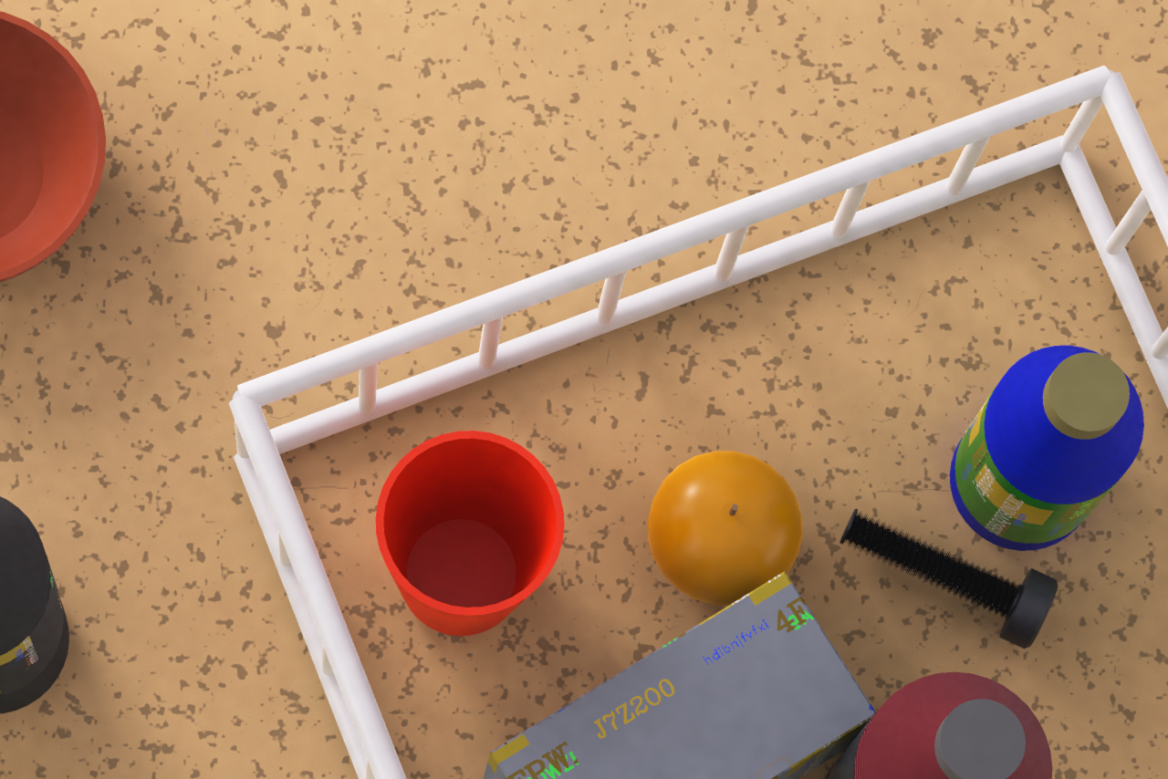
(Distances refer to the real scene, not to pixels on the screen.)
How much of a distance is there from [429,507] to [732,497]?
0.12 m

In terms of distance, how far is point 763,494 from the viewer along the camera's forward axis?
1.57m

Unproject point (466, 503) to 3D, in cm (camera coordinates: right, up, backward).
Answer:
(-4.6, -4.5, -158.7)

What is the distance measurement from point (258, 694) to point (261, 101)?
24.5 centimetres

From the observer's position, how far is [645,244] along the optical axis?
1536 mm

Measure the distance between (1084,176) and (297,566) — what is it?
37.7 cm

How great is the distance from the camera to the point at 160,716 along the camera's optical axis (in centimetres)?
158.3

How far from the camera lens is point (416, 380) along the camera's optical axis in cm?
161.0

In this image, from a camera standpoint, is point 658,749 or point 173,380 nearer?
point 658,749

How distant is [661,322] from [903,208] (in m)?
0.11

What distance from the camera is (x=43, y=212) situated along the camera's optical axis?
5.319 ft

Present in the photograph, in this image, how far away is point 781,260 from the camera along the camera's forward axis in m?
1.63

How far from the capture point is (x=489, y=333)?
1560 mm

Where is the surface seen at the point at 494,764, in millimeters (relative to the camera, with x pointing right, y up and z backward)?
(-34, -142, -1525)

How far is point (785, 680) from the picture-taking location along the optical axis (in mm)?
1528

